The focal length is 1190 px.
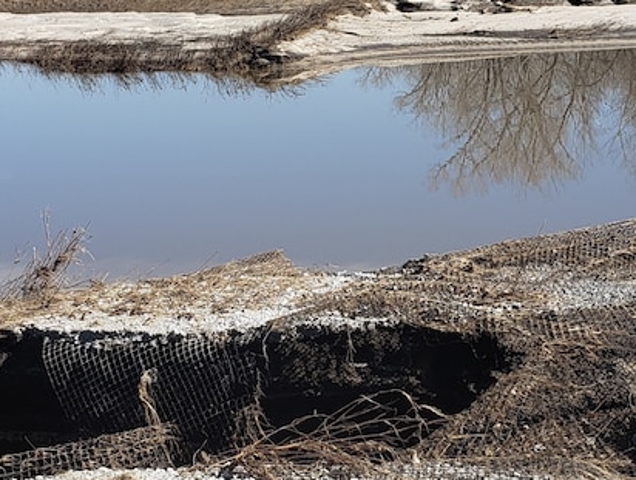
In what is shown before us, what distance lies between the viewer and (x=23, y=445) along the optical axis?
22.0 ft

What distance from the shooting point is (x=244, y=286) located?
289 inches

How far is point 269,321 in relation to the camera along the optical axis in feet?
21.7

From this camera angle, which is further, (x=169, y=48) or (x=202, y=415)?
(x=169, y=48)

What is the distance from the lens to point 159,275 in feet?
31.3

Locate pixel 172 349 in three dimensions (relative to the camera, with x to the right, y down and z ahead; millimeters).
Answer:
(-786, 589, 6449)

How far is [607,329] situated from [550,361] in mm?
518

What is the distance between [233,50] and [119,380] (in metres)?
18.6

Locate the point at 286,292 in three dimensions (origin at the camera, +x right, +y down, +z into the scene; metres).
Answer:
(-0.19, 0.31, 7.16)

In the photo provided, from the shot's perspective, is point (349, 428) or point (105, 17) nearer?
point (349, 428)

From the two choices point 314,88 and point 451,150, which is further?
point 314,88

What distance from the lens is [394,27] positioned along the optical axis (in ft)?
87.0

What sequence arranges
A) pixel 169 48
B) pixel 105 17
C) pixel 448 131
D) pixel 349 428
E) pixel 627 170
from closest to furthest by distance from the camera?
pixel 349 428 < pixel 627 170 < pixel 448 131 < pixel 169 48 < pixel 105 17

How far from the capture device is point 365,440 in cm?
591

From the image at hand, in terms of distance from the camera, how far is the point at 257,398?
6.29 meters

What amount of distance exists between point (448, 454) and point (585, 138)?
10.1 m

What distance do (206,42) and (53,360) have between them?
64.3ft

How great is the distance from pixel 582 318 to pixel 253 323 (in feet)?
5.95

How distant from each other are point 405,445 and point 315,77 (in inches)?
662

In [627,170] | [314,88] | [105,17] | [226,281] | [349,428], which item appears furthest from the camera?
[105,17]

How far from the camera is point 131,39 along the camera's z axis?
26652 mm

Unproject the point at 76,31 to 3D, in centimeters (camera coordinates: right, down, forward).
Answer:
(-579, -500, 2855)

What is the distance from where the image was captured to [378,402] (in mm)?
6374
